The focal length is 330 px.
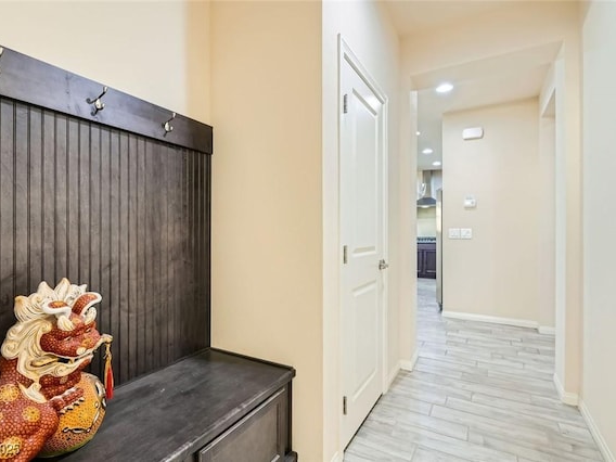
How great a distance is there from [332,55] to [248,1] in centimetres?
55

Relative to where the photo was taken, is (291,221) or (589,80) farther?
(589,80)

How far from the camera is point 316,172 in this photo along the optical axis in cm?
147

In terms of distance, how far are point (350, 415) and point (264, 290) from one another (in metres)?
0.85

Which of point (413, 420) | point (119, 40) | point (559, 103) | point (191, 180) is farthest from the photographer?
point (559, 103)

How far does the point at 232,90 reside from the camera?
1710 millimetres

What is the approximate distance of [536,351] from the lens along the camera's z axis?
125 inches

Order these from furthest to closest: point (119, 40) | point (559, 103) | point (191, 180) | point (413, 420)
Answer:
point (559, 103)
point (413, 420)
point (191, 180)
point (119, 40)

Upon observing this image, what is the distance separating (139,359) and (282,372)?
0.62 meters

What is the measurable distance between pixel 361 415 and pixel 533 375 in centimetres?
165

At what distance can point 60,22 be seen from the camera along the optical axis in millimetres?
1144

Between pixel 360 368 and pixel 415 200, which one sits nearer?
pixel 360 368

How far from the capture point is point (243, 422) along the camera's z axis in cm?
121

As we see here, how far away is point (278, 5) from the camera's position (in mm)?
1573

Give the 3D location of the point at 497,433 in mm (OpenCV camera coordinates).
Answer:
(1084, 1160, 1888)

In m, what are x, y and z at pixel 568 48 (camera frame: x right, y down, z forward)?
(1.76, -1.24, 2.23)

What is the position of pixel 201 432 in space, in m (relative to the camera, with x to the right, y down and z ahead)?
(-0.34, 0.64, 1.04)

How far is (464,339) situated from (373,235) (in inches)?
86.4

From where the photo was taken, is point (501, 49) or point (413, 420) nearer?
point (413, 420)

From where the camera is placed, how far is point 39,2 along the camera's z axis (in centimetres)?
109

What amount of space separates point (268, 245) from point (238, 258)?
8.1 inches

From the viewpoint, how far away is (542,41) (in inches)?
90.8

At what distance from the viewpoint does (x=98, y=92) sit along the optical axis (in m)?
1.22
